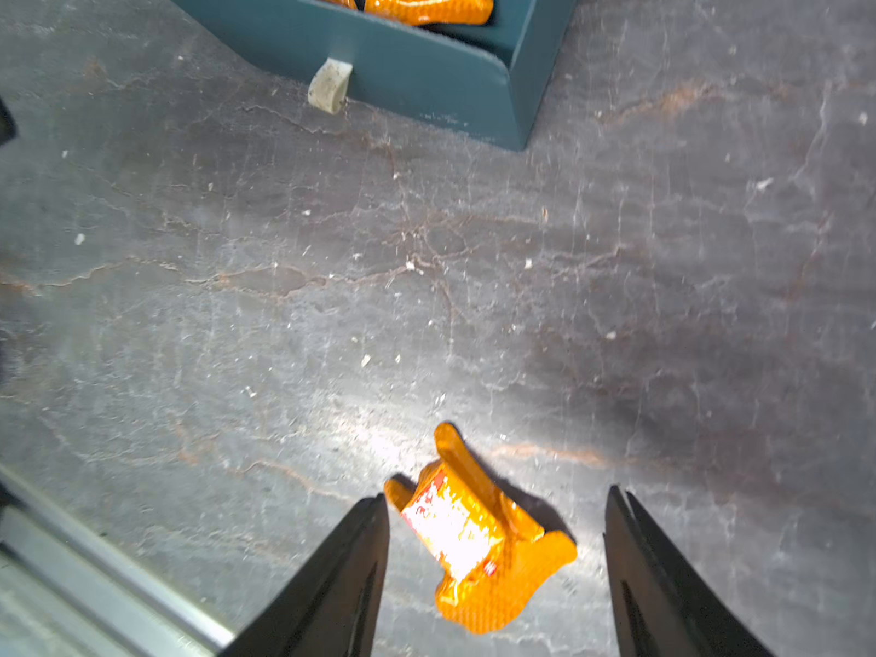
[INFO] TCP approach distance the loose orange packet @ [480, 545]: 0.05 m
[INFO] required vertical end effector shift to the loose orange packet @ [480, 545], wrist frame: down 0.08 m
